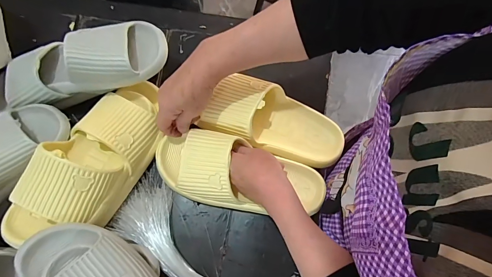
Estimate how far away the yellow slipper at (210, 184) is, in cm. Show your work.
Opposite edges: (154, 156), (325, 191)
Actual size across the line of sight ≈ 25.9 cm
Size in the image = sqrt((325 - 154)^2 + (191 - 156)^2) = 175 px
Focal length ≈ 300 px
Depth = focal length * actual size / size in the image = 300 * 25.9 / 175 = 44.4 cm
